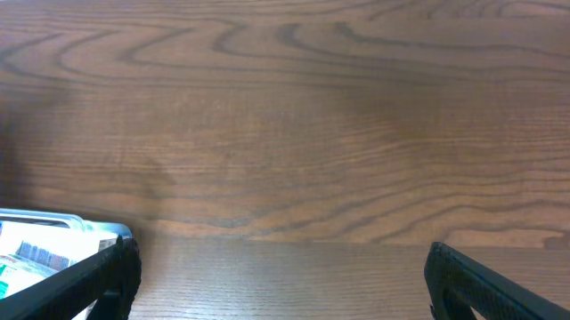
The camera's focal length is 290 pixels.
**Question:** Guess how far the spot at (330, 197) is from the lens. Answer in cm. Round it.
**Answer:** 34 cm

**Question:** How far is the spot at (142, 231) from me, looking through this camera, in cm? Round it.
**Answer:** 35 cm

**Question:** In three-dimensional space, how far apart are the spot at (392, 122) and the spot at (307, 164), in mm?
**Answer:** 115 mm

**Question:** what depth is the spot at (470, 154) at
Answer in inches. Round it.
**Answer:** 13 in

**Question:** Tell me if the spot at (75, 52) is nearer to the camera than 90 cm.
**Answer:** yep

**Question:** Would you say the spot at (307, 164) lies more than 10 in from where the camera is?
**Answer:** yep

